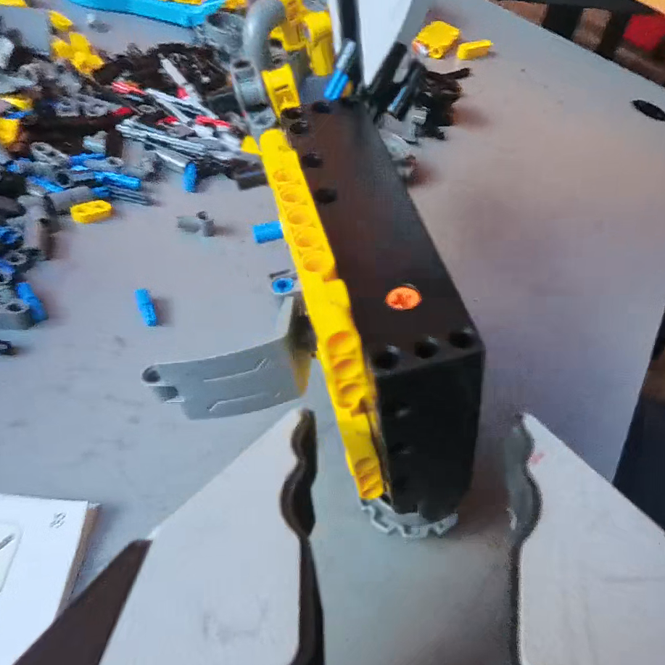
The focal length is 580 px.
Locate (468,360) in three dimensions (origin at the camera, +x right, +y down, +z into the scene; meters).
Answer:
(0.028, 0.006, 0.117)

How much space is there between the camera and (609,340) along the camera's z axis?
291 mm

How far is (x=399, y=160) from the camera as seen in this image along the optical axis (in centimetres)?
35.5

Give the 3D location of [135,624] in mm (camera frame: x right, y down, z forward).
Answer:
(-26, 39, 75)

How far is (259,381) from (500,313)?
0.568ft

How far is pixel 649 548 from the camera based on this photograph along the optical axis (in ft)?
0.259

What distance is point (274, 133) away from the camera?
177 millimetres

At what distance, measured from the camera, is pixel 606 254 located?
1.159ft

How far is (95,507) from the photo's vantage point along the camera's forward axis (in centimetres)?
18.1

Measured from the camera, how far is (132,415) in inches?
8.30

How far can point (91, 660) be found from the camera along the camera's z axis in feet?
0.231

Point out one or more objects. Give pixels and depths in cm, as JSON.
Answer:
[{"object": "grey curved panel", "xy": [231, 386], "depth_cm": 15.2}, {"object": "long black-and-yellow brick assembly", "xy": [397, 242], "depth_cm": 14.3}, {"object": "grey table", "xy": [547, 227], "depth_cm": 36.2}]
